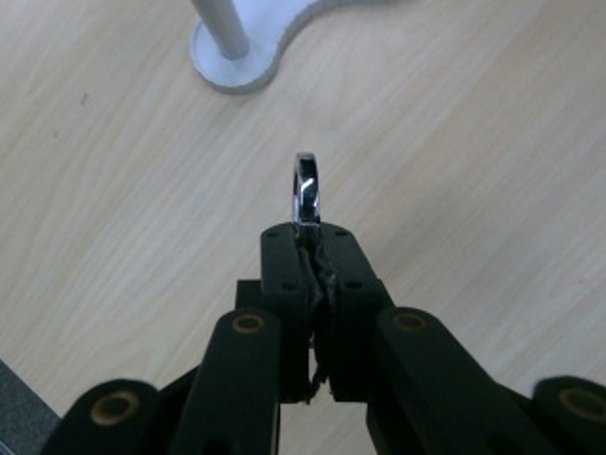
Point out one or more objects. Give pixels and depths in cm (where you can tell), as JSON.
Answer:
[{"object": "white plastic stand", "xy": [235, 57], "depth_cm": 26.4}, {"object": "glossy chrome metal ring", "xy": [305, 188]}, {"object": "pale wood-grain worktop", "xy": [59, 171], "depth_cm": 28.4}]

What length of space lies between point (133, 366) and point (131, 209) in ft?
0.367

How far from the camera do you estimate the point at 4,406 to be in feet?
3.057

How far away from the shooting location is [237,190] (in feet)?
0.918

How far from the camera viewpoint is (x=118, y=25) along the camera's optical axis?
0.282m

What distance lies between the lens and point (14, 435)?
0.934 metres

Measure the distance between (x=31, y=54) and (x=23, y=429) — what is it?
101.1cm

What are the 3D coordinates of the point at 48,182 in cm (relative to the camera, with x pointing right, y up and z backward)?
(-18.6, 3.3, -28.5)

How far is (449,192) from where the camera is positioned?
274 millimetres

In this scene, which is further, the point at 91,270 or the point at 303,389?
the point at 91,270

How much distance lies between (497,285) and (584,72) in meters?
0.143

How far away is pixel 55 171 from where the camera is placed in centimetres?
28.5

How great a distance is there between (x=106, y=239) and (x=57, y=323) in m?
0.072

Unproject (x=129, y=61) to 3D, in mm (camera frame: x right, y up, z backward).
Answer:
(-123, 118, -282)

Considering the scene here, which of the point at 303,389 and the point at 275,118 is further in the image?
the point at 275,118

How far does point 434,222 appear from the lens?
10.80 inches

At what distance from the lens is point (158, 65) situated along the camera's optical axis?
0.922ft

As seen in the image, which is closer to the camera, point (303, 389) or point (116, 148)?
point (303, 389)
